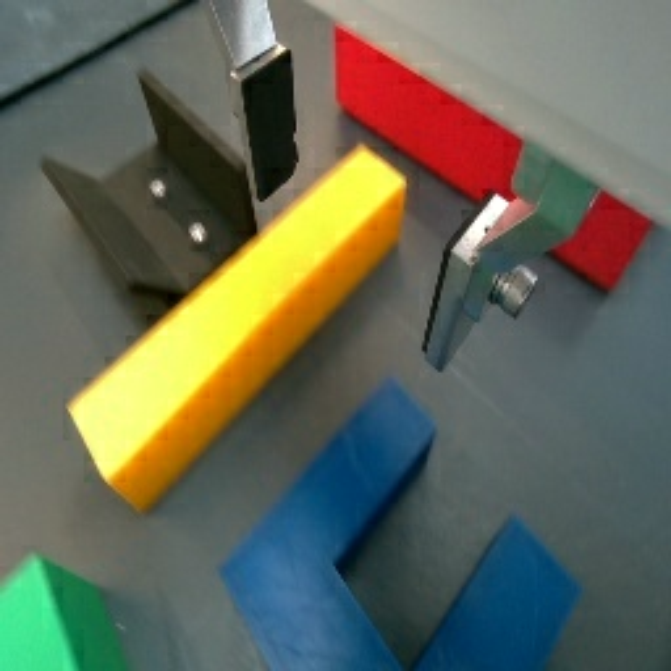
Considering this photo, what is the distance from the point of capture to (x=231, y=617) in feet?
0.596

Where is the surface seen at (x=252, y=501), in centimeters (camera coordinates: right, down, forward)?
(-3.8, 6.3, 20.4)

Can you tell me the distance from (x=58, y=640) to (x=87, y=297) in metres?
0.172

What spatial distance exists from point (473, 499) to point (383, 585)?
5.4 centimetres

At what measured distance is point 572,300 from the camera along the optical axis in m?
0.250

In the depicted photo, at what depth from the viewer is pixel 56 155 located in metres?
0.333

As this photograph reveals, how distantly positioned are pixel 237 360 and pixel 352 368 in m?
0.067

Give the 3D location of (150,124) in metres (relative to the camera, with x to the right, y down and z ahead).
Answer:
(-0.152, -0.135, 0.347)

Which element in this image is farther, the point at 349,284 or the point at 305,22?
the point at 305,22

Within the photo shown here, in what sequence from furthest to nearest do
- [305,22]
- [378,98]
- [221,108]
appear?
[305,22], [221,108], [378,98]

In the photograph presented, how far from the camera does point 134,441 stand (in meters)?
0.180

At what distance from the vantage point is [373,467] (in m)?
0.178

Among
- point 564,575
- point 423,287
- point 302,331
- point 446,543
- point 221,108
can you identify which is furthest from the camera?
point 221,108

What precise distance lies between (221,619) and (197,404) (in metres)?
0.073

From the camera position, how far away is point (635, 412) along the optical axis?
0.711 ft

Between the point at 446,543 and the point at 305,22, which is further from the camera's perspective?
the point at 305,22

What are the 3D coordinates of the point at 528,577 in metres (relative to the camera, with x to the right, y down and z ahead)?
(0.077, 0.071, 0.157)

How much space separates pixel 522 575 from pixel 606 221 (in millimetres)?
160

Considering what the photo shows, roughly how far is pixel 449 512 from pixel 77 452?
19.6cm

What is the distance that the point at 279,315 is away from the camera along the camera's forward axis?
213 mm

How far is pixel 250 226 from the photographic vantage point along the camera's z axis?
0.268 metres

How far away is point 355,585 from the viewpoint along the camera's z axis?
18.5cm

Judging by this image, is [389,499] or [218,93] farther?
[218,93]
